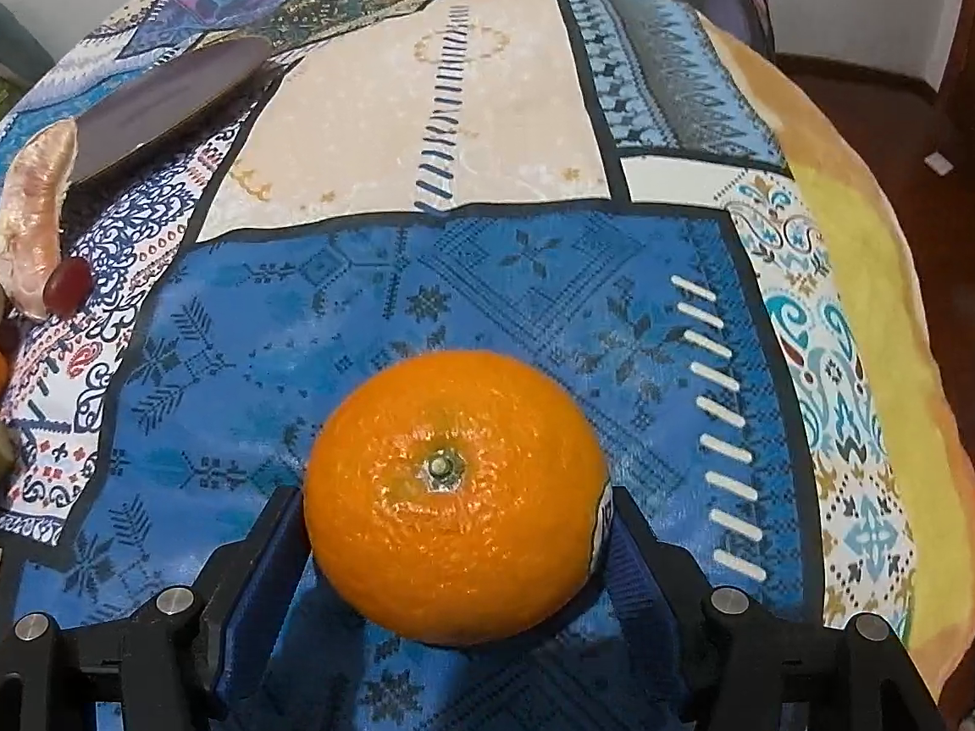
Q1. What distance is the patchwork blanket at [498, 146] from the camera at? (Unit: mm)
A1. Around 193mm.

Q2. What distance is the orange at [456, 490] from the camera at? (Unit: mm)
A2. Around 86mm.

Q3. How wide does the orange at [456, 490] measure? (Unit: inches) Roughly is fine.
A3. Around 2in.

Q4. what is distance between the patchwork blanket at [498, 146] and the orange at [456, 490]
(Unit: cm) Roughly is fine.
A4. Around 15cm.

